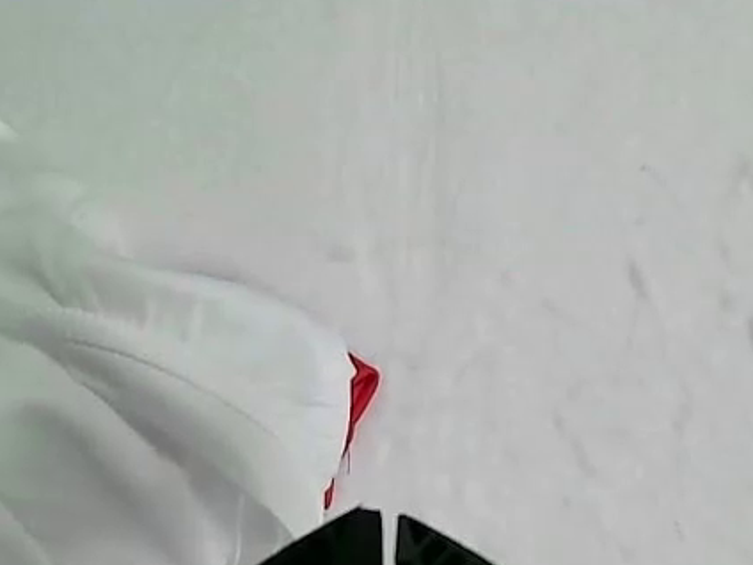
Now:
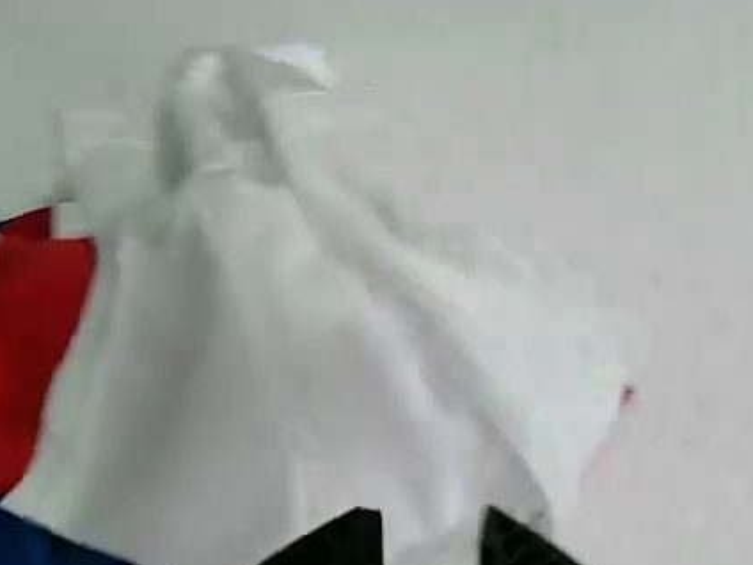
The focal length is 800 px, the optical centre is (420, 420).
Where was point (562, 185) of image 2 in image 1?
[279, 177]
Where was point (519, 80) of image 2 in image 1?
[209, 78]
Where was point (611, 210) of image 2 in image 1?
[334, 190]
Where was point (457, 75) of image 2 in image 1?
[145, 88]
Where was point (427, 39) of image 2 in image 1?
[105, 58]
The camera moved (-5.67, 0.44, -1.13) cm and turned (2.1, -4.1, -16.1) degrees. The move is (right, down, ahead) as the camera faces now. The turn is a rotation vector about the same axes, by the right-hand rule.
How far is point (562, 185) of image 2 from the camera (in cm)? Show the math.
Match in image 1: (279, 177)
Lens distortion: small
Without the rotation = (279, 177) rotated by (-2.1, 4.1, 16.1) degrees = (405, 189)
Disparity in x = 405 − 562 = -157 px
Pixels from centre = 405 − 420 = -15 px
Depth = (focal length × move right − pixels from centre × move ahead) ÷ disparity = (800 × (-5.67) − (-15) × (-1.13)) ÷ (-157) = (-4536 − 16.95) ÷ (-157) = -4552.95 ÷ (-157) = 29.0 cm
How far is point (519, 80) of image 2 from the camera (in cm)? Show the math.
Match in image 1: (209, 78)
Lens distortion: small
Without the rotation = (209, 78) rotated by (-2.1, 4.1, 16.1) degrees = (367, 80)
Disparity in x = 367 − 519 = -152 px
Pixels from centre = 367 − 420 = -53 px
Depth = (focal length × move right − pixels from centre × move ahead) ÷ disparity = (800 × (-5.67) − (-53) × (-1.13)) ÷ (-152) = (-4536 − 59.89) ÷ (-152) = -4595.89 ÷ (-152) = 30.2 cm
